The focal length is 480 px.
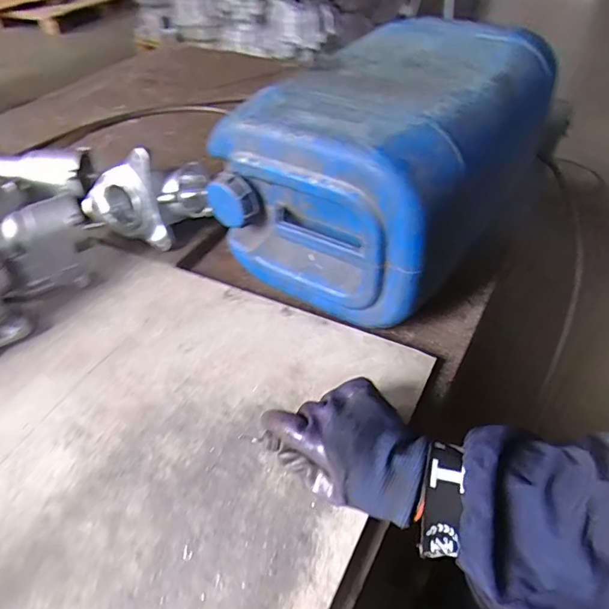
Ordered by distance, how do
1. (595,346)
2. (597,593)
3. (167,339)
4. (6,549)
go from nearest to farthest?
(597,593), (6,549), (167,339), (595,346)

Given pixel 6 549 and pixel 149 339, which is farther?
pixel 149 339

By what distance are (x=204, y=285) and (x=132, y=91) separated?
2.292 feet

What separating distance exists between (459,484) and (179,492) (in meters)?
0.243

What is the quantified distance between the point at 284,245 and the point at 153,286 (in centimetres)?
19.0

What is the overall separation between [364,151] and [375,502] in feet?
0.985

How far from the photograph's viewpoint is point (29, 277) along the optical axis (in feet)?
2.043

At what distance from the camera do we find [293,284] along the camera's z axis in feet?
1.967

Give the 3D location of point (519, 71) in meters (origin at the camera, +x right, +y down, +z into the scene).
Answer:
(0.270, -0.293, 0.600)

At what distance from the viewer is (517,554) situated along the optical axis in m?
0.368

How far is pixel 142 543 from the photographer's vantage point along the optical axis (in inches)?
15.71

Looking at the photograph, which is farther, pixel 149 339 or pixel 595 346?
pixel 595 346

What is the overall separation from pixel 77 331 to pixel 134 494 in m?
0.244

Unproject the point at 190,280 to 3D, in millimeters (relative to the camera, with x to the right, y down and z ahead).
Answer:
(-154, -33, 641)

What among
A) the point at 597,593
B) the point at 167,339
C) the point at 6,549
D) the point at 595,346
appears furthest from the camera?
the point at 595,346

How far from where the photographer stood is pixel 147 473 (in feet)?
1.462

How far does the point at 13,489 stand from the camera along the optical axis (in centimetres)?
43.8

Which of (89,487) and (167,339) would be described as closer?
(89,487)

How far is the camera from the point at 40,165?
69.7 centimetres

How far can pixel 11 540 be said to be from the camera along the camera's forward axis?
405 millimetres

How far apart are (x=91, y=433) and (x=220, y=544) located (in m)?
0.179

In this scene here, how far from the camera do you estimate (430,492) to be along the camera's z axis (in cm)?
37.6

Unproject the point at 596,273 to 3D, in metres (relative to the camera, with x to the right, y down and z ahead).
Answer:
(0.791, -0.084, 1.296)
